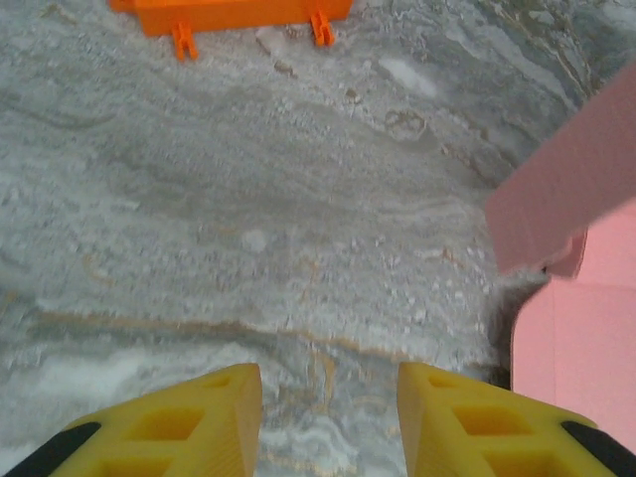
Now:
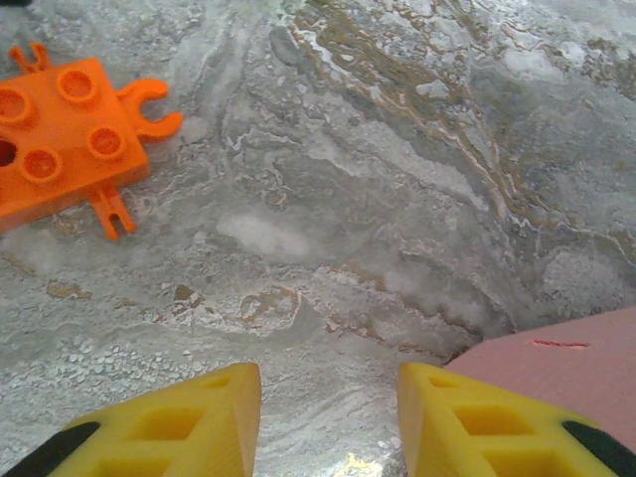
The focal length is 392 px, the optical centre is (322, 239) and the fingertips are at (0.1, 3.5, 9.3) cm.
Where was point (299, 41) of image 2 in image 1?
out of view
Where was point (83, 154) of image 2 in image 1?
out of view
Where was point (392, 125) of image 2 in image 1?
[507, 32]
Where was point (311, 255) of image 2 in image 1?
[437, 98]
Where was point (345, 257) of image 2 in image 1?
[461, 107]
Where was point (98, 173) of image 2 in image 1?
out of view
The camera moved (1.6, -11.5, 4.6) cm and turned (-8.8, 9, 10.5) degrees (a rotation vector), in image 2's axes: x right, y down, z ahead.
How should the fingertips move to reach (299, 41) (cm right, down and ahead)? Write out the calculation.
Match in image 1: out of view, so can't triangulate
Depth ≈ 14.7 cm
Right of the camera = (x - centre x) × depth / focal length = (299 - 322) × 14.7 / 392 = -0.9 cm
Down from the camera = (y - centre y) × depth / focal length = (41 - 239) × 14.7 / 392 = -7.4 cm
Offset = (right, down, depth) - fingertips = (-0.9, -7.4, 14.7) - (0.1, 3.5, 9.3) = (-1.0, -10.9, 5.4) cm
Between the fingers? no
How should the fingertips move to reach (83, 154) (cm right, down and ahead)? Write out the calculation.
Match in image 1: out of view, so can't triangulate
Depth ≈ 10.4 cm
Right of the camera = (x - centre x) × depth / focal length = (83 - 322) × 10.4 / 392 = -6.3 cm
Down from the camera = (y - centre y) × depth / focal length = (154 - 239) × 10.4 / 392 = -2.3 cm
Offset = (right, down, depth) - fingertips = (-6.3, -2.3, 10.4) - (0.1, 3.5, 9.3) = (-6.4, -5.8, 1.1) cm
Between the fingers? no
